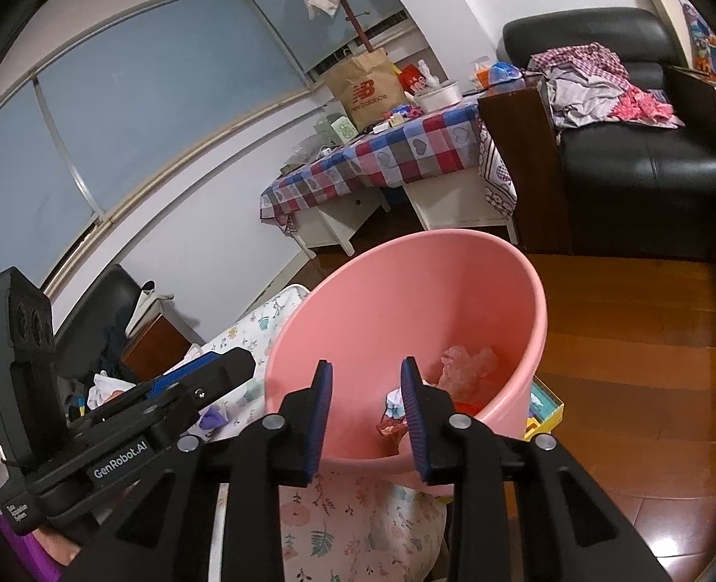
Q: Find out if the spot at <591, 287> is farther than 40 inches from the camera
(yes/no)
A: No.
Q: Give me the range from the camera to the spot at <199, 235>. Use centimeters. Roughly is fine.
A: About 137 centimeters.
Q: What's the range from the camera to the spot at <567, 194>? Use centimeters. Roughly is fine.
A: About 61 centimeters.
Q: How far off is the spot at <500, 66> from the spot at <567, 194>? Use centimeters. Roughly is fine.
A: About 54 centimeters.
